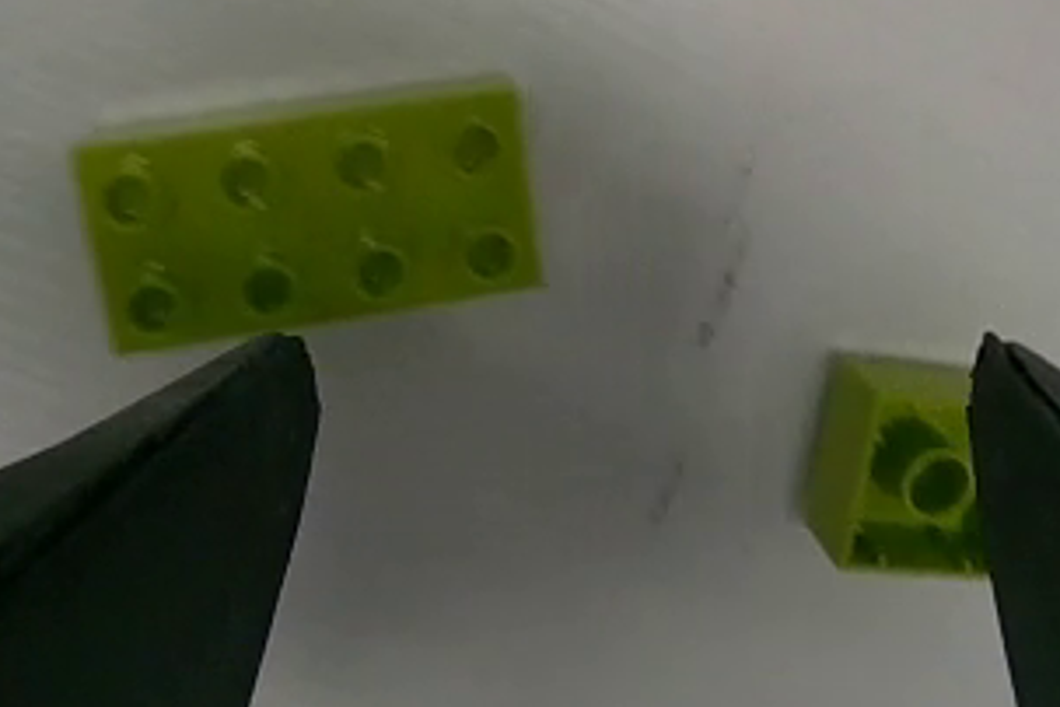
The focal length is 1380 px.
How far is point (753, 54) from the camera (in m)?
0.229
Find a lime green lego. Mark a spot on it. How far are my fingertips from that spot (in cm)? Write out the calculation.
Where the fingertips would meet: at (639, 369), depth ≈ 14.9 cm
Lime green lego: at (295, 215), depth ≈ 19.9 cm
Forward = object depth − fingertip depth = 19.9 − 14.9 = 5.0 cm
Right of the fingertips ≈ -5.2 cm
Down from the fingertips ≈ -1.7 cm
Total distance = √(forward² + right² + down²) = √(5.0² + (-5.2)² + (-1.7)²) = 7.4 cm
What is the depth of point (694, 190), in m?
0.233
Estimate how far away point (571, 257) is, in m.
0.230
